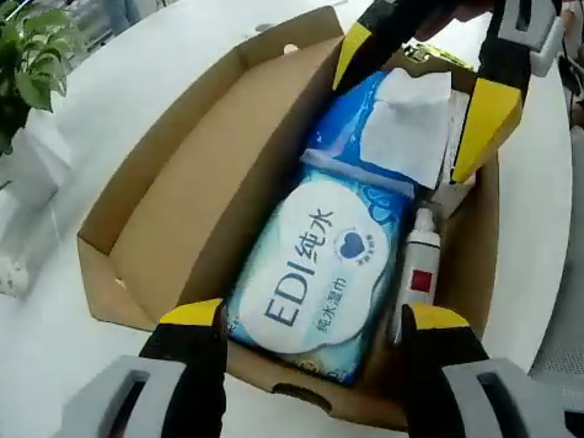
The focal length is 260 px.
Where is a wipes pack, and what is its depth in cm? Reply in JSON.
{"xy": [306, 298], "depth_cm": 14.0}
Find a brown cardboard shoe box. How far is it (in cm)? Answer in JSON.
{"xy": [167, 236], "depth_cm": 15.3}
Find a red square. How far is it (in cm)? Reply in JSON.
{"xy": [422, 278], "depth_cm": 17.0}
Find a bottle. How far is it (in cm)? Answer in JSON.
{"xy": [422, 247], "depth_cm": 18.2}
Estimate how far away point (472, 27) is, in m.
0.451
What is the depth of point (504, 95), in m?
0.075
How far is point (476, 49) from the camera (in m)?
0.387
